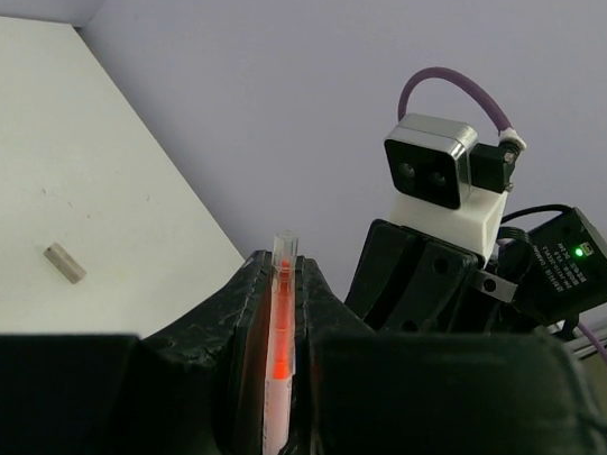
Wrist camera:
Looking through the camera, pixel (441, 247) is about 22.5 centimeters away.
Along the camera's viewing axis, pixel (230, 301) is 9.9 centimeters out.
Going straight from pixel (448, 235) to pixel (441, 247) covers 1.3 centimeters.
